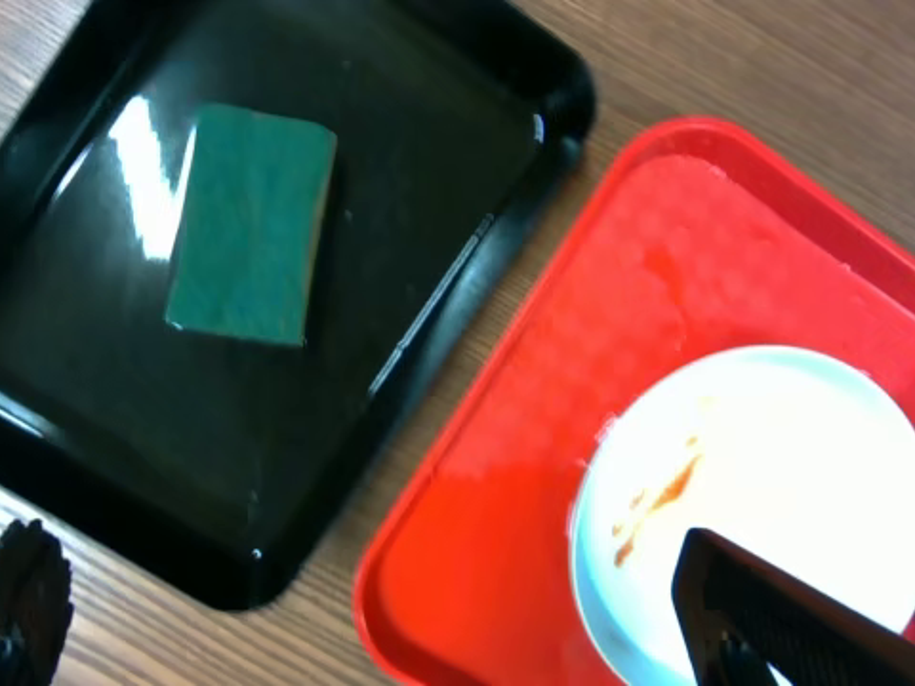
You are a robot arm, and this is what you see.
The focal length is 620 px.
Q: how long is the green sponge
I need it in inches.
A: Approximately 3.5 inches.
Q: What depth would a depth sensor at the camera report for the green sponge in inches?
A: Approximately 9.7 inches.
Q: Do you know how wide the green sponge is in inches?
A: Approximately 2.2 inches.
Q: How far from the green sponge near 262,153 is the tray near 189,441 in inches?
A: Approximately 5.2 inches.
